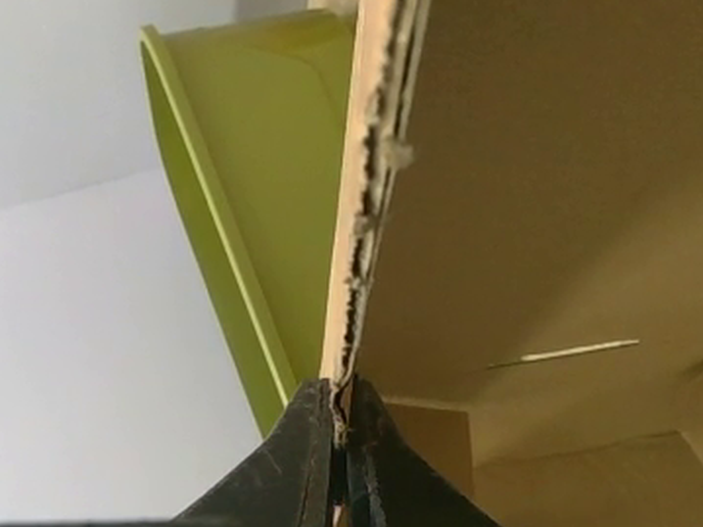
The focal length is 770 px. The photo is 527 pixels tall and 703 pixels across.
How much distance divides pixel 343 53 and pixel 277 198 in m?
0.133

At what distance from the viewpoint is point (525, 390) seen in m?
0.277

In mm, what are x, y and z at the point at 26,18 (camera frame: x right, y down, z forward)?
(-256, -192, 611)

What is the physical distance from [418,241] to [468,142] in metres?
0.032

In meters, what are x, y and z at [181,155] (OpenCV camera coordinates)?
(-0.168, -0.105, 0.765)

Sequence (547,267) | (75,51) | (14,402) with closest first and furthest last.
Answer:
(547,267)
(75,51)
(14,402)

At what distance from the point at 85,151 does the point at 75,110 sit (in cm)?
8.0

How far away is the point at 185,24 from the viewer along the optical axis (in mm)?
693

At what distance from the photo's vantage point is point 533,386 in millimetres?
275

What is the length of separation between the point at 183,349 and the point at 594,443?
0.588 meters

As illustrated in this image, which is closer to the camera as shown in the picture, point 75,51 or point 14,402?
point 75,51

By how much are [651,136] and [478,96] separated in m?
0.046

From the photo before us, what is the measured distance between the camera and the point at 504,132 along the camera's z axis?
0.149 m

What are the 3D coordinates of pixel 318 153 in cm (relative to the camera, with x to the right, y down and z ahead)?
(-2.3, -7.4, 53.2)

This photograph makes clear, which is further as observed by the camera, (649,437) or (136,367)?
(136,367)

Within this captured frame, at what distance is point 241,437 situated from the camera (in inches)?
32.29

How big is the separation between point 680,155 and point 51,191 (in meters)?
0.801

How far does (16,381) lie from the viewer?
31.55 inches

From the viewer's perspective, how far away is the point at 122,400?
813 millimetres

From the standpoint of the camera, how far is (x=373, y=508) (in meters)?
0.084

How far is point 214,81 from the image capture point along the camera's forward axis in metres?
0.534

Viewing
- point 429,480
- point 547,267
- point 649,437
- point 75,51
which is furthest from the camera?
point 75,51

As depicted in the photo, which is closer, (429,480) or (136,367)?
(429,480)
